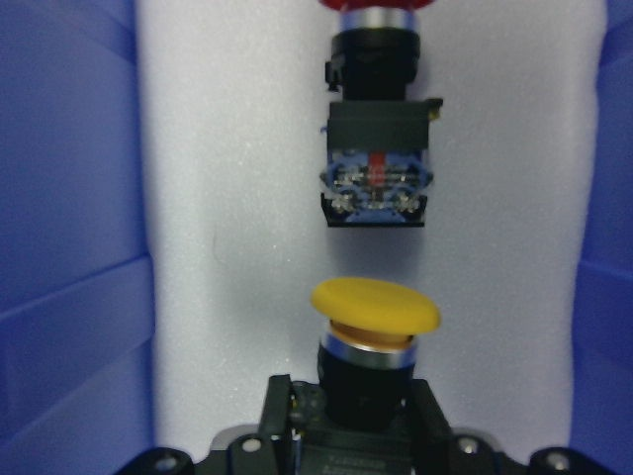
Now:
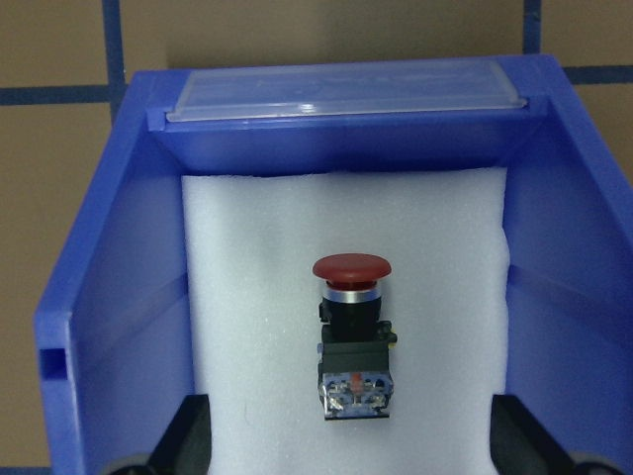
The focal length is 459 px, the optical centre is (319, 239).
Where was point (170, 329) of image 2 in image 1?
[101, 80]
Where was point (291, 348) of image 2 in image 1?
[282, 152]
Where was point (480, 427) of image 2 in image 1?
[547, 278]
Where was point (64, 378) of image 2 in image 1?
out of view
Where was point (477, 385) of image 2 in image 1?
[546, 214]
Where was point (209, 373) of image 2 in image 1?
[164, 185]
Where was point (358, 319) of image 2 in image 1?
[384, 65]
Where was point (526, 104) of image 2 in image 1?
out of view
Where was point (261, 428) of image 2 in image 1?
[236, 270]
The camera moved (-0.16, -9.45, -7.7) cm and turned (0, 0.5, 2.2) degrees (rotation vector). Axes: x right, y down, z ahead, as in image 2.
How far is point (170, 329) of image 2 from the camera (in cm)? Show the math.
Same point in image 1: (101, 80)
Lens distortion: small
Without the rotation = (101, 80) rotated by (0, -0.5, -2.2) degrees = (90, 88)
Shift in y = 88 − 329 = -241 px
Pixels from centre = 88 − 239 = -151 px
Depth = (focal length × move down − pixels from centre × move ahead) ÷ shift = (459 × (-9.45) − (-151) × (-7.7)) ÷ (-241) = (-4337.55 − 1162.7) ÷ (-241) = -5500.25 ÷ (-241) = 22.8 cm
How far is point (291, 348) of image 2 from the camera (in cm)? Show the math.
Same point in image 1: (282, 152)
Lens distortion: small
Without the rotation = (282, 152) rotated by (0, -0.5, -2.2) degrees = (275, 153)
Shift in y = 153 − 348 = -195 px
Pixels from centre = 153 − 239 = -86 px
Depth = (focal length × move down − pixels from centre × move ahead) ÷ shift = (459 × (-9.45) − (-86) × (-7.7)) ÷ (-195) = (-4337.55 − 662.2) ÷ (-195) = -4999.75 ÷ (-195) = 25.6 cm
